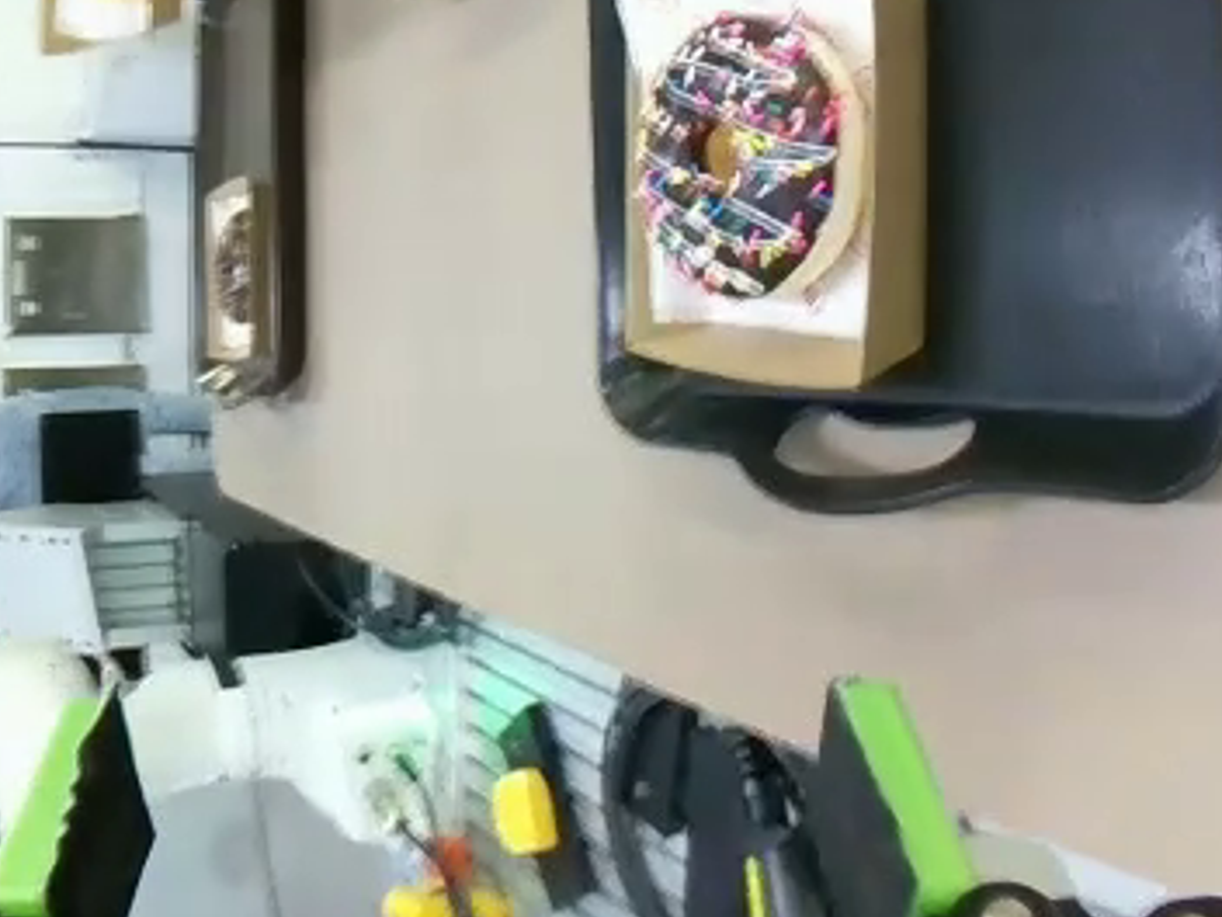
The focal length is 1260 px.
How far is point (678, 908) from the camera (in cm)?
74.9
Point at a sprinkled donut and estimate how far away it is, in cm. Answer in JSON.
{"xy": [741, 126], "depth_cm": 38.7}
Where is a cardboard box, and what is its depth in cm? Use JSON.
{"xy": [727, 352], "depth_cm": 40.7}
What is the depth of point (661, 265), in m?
0.45
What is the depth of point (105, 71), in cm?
441.2
